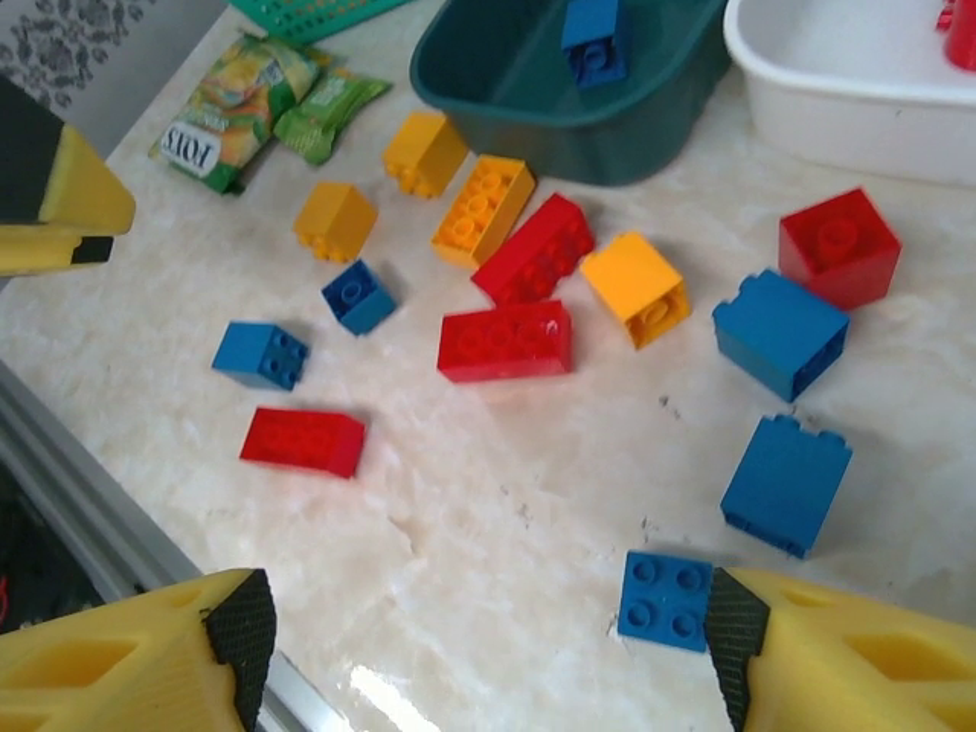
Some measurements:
Q: Check whether the width of the blue brick @ (778, 328) is under 70 mm. True or false?
A: True.
Q: Measure the width of the yellow brick @ (632, 278) from the image. [millimeters]
A: 32 mm.
Q: Determine the length of the yellow brick @ (632, 278). [millimeters]
A: 48 mm.
Q: Taking depth into account, what's the distance between the blue brick @ (778, 328) and the white plastic tray @ (851, 83)? [millimeters]
A: 96 mm.
